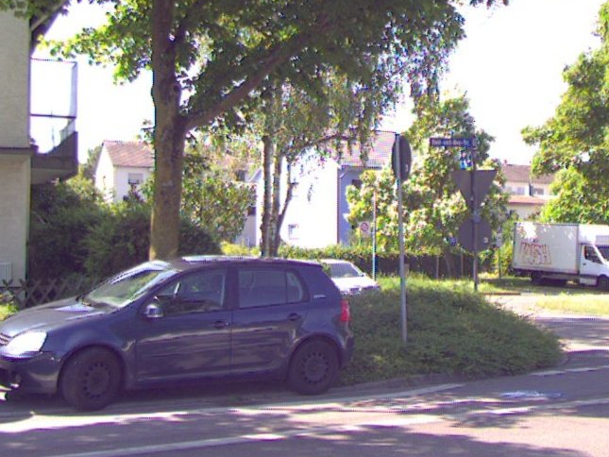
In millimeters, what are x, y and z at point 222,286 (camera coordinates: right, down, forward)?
(-898, 607, 10118)

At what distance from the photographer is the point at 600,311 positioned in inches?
930

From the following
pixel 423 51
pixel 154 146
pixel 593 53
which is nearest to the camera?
pixel 154 146

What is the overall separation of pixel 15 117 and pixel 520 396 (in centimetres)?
1235

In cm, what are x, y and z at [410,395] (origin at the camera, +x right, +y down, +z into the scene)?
(111, 169, 981)

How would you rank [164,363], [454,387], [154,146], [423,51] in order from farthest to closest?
[423,51] > [154,146] > [454,387] > [164,363]

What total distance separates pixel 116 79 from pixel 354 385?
25.9ft

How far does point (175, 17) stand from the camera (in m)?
13.3

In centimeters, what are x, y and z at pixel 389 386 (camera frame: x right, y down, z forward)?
(96, 172, 1054)

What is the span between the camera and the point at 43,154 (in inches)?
769

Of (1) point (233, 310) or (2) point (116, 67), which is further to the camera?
(2) point (116, 67)

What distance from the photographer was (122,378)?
31.2ft

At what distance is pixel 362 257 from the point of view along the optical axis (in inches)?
2002

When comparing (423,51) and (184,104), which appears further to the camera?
(423,51)

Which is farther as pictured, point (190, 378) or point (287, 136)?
point (287, 136)

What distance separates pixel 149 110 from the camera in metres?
13.0

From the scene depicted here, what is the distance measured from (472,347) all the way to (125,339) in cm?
501

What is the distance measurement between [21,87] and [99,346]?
1066 cm

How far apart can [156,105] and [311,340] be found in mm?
4348

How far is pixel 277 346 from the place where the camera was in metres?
10.3

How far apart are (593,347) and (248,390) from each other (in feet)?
23.4

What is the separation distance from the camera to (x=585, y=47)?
2891 cm

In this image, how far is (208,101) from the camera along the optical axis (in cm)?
1317
